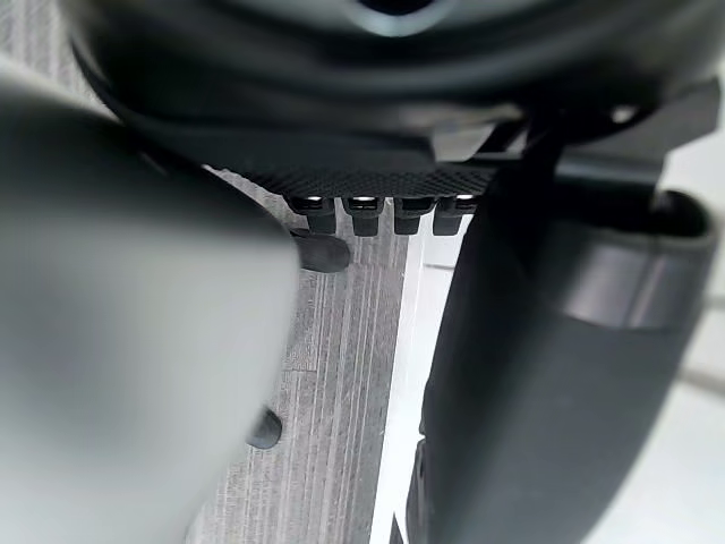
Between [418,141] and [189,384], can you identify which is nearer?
[418,141]

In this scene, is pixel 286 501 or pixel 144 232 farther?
pixel 286 501

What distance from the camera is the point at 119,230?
6.6cm

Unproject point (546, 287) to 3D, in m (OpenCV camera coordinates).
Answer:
(0.022, 0.000, 0.044)

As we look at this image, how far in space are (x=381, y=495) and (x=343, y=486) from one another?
0.077 metres

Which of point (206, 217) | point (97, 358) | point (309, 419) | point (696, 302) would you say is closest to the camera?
point (696, 302)

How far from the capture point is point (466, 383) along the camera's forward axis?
5.7 cm

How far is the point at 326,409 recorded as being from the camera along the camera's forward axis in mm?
655

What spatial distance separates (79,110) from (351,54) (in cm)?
6.4

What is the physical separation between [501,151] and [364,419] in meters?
0.679

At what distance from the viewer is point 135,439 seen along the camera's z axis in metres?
0.072

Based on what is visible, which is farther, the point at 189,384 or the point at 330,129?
the point at 189,384

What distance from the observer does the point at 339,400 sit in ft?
2.159

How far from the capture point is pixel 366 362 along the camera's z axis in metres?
0.658

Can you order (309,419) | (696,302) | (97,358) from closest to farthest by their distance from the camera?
(696,302) → (97,358) → (309,419)

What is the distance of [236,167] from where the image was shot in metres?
0.067

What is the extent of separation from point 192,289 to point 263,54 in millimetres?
57

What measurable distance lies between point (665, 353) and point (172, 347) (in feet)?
0.298

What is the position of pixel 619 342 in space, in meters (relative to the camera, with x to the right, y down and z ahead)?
(0.030, 0.007, 0.043)

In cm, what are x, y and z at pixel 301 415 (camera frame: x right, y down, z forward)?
(-14.9, 24.3, 64.7)

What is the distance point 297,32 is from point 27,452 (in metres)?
0.078

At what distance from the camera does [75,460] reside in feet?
0.204

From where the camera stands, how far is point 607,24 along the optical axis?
0.038 meters
